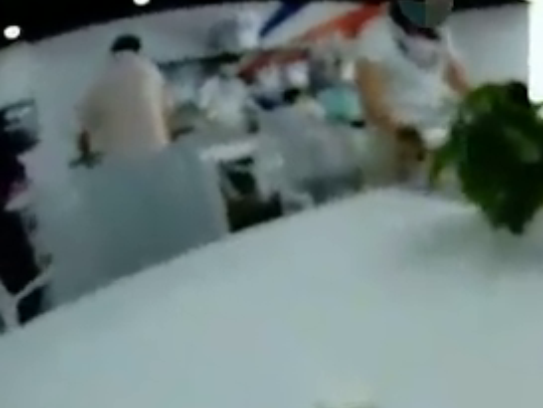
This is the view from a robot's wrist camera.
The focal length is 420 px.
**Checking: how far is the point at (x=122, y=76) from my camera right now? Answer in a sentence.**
From where the picture was taken, the point at (x=122, y=76) is about 211.4 cm away.

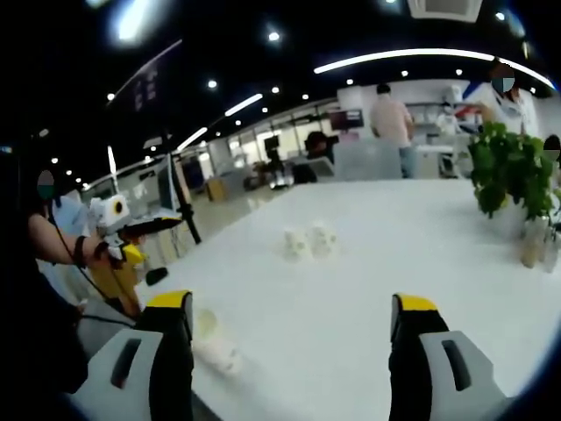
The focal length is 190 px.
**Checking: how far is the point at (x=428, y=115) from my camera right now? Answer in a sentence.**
From where the picture was taken, the point at (x=428, y=115) is about 323.0 cm away.

